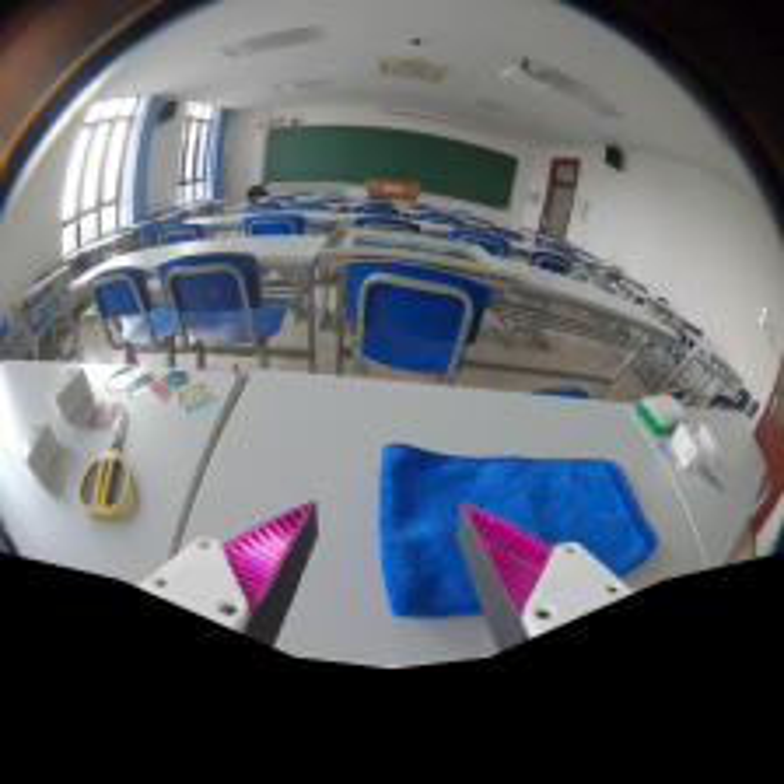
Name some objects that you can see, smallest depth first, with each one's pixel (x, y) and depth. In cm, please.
- blue towel: [589, 502]; 25.3 cm
- blue chair: [222, 285]; 79.2 cm
- blue chair: [407, 316]; 82.3 cm
- blue chair: [190, 232]; 135.2 cm
- blue chair: [281, 222]; 153.2 cm
- blue chair: [491, 243]; 164.6 cm
- blue chair: [554, 264]; 172.5 cm
- brown door: [561, 187]; 454.9 cm
- wooden podium: [376, 187]; 455.3 cm
- green chalkboard: [439, 166]; 512.3 cm

